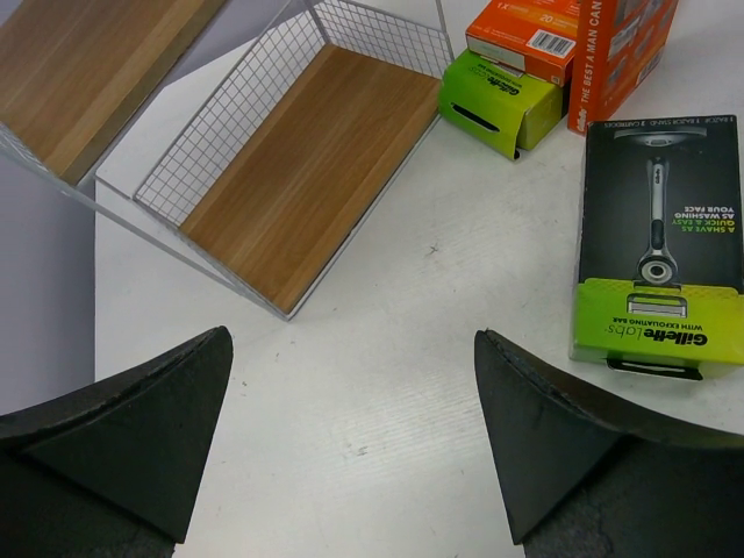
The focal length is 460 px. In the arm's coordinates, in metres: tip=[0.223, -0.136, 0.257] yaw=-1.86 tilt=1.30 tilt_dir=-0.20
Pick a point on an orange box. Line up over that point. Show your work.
Orange box: pixel (528, 35)
Where the gripper would land: (462, 421)
Gap right in the picture ~ 0.086 m
Gap up in the picture ~ 0.295 m
Picture right, in the arm's axes = (cos(yaw), sin(yaw)) = (cos(-1.86), sin(-1.86)) = (-0.285, -0.958)
Picture up, in the arm's axes = (-sin(yaw), cos(yaw)) = (0.958, -0.285)
Move = gap right * picture right + gap up * picture up = 0.086 * (-0.285, -0.958) + 0.295 * (0.958, -0.285) = (0.258, -0.166) m
New position = tip + move = (0.223, -0.136) + (0.258, -0.166) = (0.481, -0.302) m
Length of the move = sqrt(0.258**2 + (-0.166)**2) = 0.307 m
Already lined up (within 0.02 m)? 0.307 >= 0.02, so no
